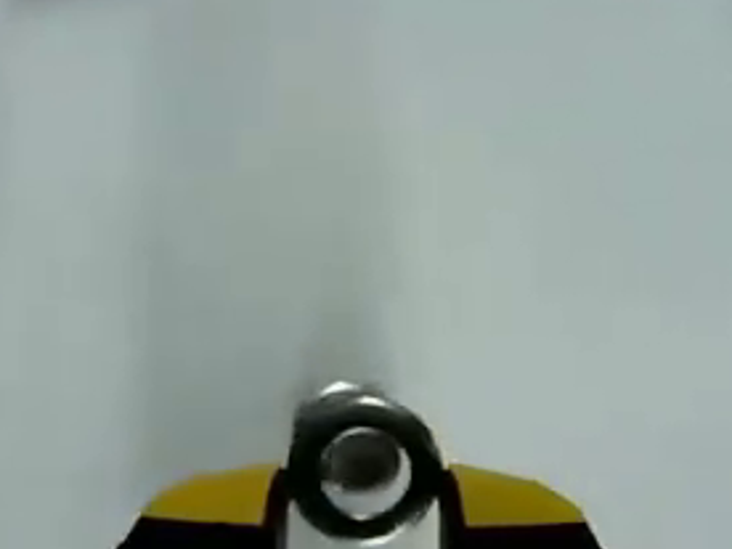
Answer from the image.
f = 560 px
Relative to the camera, the large washer at (364, 462) sits at a depth of 13cm.
A string stretched from point (216, 250) to the large washer at (364, 462) would measure 10cm.
Seen from the camera, of point (688, 67) and point (216, 250) the further one is point (688, 67).
A string stretched from point (346, 70) to point (685, 468) would measure 22cm.
Point (144, 332) and point (688, 67) are 28cm apart.
Going straight from point (552, 301) to point (674, 507) covers 11cm.
